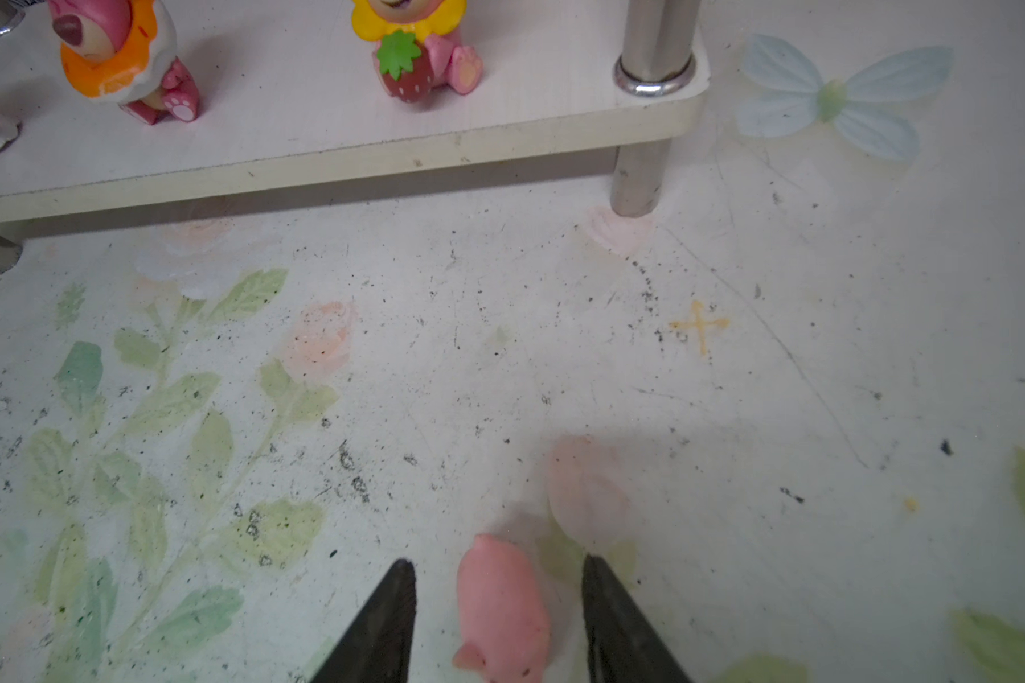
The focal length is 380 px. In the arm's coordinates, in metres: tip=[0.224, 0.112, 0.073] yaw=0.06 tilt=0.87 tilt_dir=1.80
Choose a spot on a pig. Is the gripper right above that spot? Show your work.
Pig: at (502, 610)
Going straight down, the gripper lands at: (518, 563)
Error right in the picture ≈ -0.006 m
Error up in the picture ≈ -0.013 m
Picture right, in the arm's axes = (cos(yaw), sin(yaw)) = (cos(0.06), sin(0.06)) = (0.998, 0.060)
Picture up, in the arm's axes = (-sin(yaw), cos(yaw)) = (-0.060, 0.998)
Move = error right × picture right + error up × picture up = -0.006 × (0.998, 0.060) + (-0.013) × (-0.060, 0.998) = (-0.005, -0.013) m
Target = tip + move = (0.224, 0.112) + (-0.005, -0.013) = (0.219, 0.099) m
Distance to move = √((-0.005)² + (-0.013)²) = 0.014 m
Lined up (within 0.02 m)? 0.014 < 0.02, so yes
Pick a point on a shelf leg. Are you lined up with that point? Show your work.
Shelf leg: at (642, 160)
Going straight down, the gripper lands at: (518, 563)
Error right in the picture ≈ 0.063 m
Error up in the picture ≈ 0.159 m
Picture right, in the arm's axes = (cos(yaw), sin(yaw)) = (cos(0.06), sin(0.06)) = (0.998, 0.060)
Picture up, in the arm's axes = (-sin(yaw), cos(yaw)) = (-0.060, 0.998)
Move = error right × picture right + error up × picture up = 0.063 × (0.998, 0.060) + 0.159 × (-0.060, 0.998) = (0.053, 0.162) m
Target = tip + move = (0.224, 0.112) + (0.053, 0.162) = (0.277, 0.274) m
Distance to move = √(0.053² + 0.162²) = 0.170 m
Lined up (within 0.02 m)? 0.170 ≥ 0.02, so no
